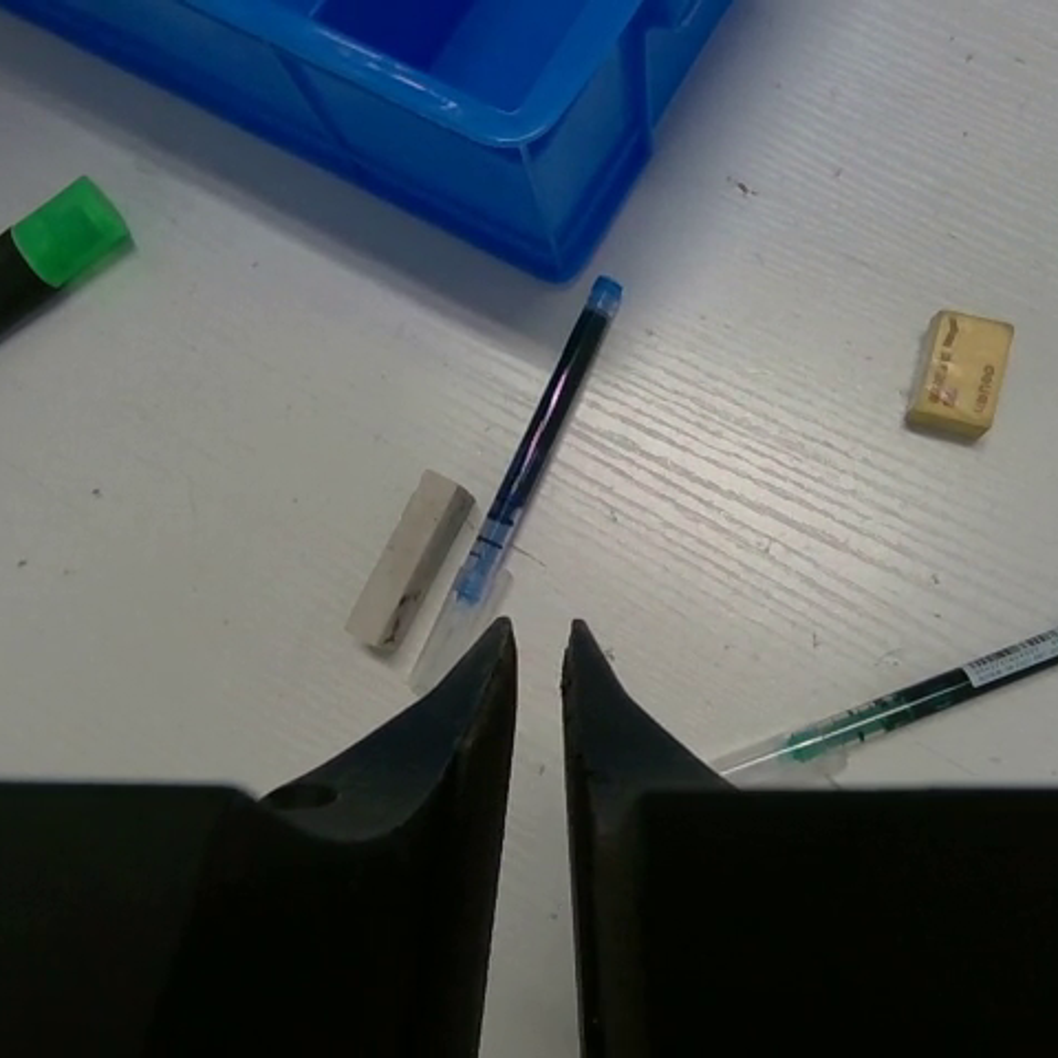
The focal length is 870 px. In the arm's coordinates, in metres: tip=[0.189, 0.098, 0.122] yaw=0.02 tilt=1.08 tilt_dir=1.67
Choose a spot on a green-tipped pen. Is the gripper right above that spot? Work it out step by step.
Green-tipped pen: at (951, 682)
Spot straight below the gripper: (608, 667)
Error right in the image ≈ 0.097 m
Error up in the image ≈ -0.004 m
Image right, in the arm's axes = (cos(yaw), sin(yaw)) = (cos(0.02), sin(0.02)) = (1.000, 0.020)
Image up, in the arm's axes = (-sin(yaw), cos(yaw)) = (-0.020, 1.000)
Move = error right · image right + error up · image up = 0.097 · (1.000, 0.020) + (-0.004) · (-0.020, 1.000) = (0.097, -0.002) m
Goal = tip + move = (0.189, 0.098) + (0.097, -0.002) = (0.286, 0.096) m
Length of the move = √(0.097² + (-0.002)²) = 0.097 m
Lined up (within 0.02 m)? 0.097 ≥ 0.02, so no
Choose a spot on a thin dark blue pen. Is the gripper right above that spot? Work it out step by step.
Thin dark blue pen: at (538, 437)
Spot straight below the gripper: (608, 667)
Error right in the image ≈ -0.022 m
Error up in the image ≈ 0.070 m
Image right, in the arm's axes = (cos(yaw), sin(yaw)) = (cos(0.02), sin(0.02)) = (1.000, 0.020)
Image up, in the arm's axes = (-sin(yaw), cos(yaw)) = (-0.020, 1.000)
Move = error right · image right + error up · image up = -0.022 · (1.000, 0.020) + 0.070 · (-0.020, 1.000) = (-0.023, 0.070) m
Goal = tip + move = (0.189, 0.098) + (-0.023, 0.070) = (0.166, 0.168) m
Length of the move = √((-0.023)² + 0.070²) = 0.074 m
Lined up (within 0.02 m)? 0.074 ≥ 0.02, so no
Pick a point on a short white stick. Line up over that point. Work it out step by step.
Short white stick: at (413, 560)
Spot straight below the gripper: (608, 667)
Error right in the image ≈ -0.055 m
Error up in the image ≈ 0.030 m
Image right, in the arm's axes = (cos(yaw), sin(yaw)) = (cos(0.02), sin(0.02)) = (1.000, 0.020)
Image up, in the arm's axes = (-sin(yaw), cos(yaw)) = (-0.020, 1.000)
Move = error right · image right + error up · image up = -0.055 · (1.000, 0.020) + 0.030 · (-0.020, 1.000) = (-0.056, 0.029) m
Goal = tip + move = (0.189, 0.098) + (-0.056, 0.029) = (0.133, 0.127) m
Length of the move = √((-0.056)² + 0.029²) = 0.063 m
Lined up already (within 0.02 m)? 0.063 ≥ 0.02, so no
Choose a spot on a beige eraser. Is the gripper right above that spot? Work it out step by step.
Beige eraser: at (962, 371)
Spot straight below the gripper: (608, 667)
Error right in the image ≈ 0.105 m
Error up in the image ≈ 0.085 m
Image right, in the arm's axes = (cos(yaw), sin(yaw)) = (cos(0.02), sin(0.02)) = (1.000, 0.020)
Image up, in the arm's axes = (-sin(yaw), cos(yaw)) = (-0.020, 1.000)
Move = error right · image right + error up · image up = 0.105 · (1.000, 0.020) + 0.085 · (-0.020, 1.000) = (0.103, 0.087) m
Goal = tip + move = (0.189, 0.098) + (0.103, 0.087) = (0.292, 0.185) m
Length of the move = √(0.103² + 0.087²) = 0.135 m
Lined up (within 0.02 m)? 0.135 ≥ 0.02, so no
